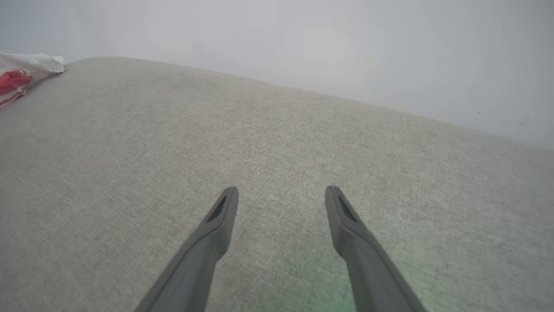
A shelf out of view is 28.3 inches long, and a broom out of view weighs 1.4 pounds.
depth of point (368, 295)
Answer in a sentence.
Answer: It's roughly 2.4 inches from the lens.
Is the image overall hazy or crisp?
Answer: Hazy
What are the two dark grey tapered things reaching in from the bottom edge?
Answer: The gripper's fingers
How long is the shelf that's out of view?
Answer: 28.3 inches
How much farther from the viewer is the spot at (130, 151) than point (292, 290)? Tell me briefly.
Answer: By about 3.1 inches.
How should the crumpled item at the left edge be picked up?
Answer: Pinch a loose fold gently
